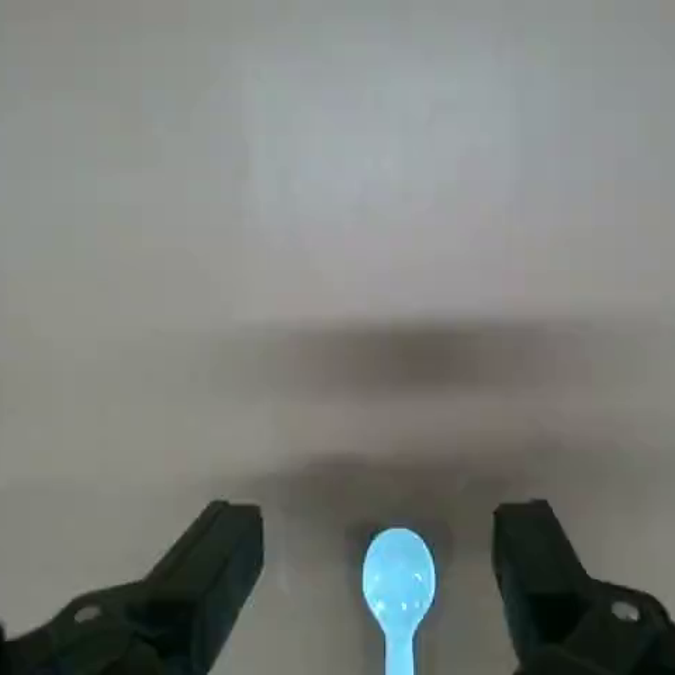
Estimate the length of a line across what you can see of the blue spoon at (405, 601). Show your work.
Physical size ≈ 3.1 cm
Edges: (364, 601), (433, 601)
Apparent size = 433 − 364 = 69 px
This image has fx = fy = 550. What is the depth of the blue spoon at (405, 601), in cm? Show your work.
Depth = focal length × physical size ÷ apparent size = 550 × 3.1 ÷ 69 = 24.7 cm
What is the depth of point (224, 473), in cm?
24.4
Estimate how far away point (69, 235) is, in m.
0.225
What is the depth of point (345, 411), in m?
0.238
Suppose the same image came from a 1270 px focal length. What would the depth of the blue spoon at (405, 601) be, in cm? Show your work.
Depth = focal length × physical size ÷ apparent size = 1270 × 3.1 ÷ 69 = 57.1 cm
